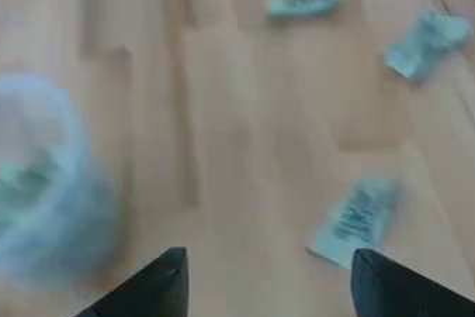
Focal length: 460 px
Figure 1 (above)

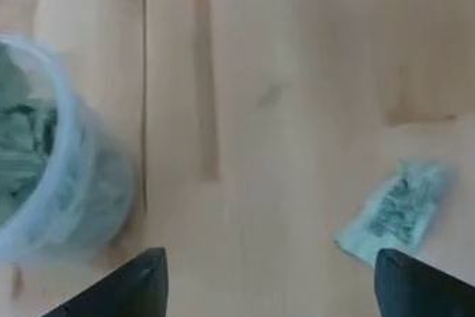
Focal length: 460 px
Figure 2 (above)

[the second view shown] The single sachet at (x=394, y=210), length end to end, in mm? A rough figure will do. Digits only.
58
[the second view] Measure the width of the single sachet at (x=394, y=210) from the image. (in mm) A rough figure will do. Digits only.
29
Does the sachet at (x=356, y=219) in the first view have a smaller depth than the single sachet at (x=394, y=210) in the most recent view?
no
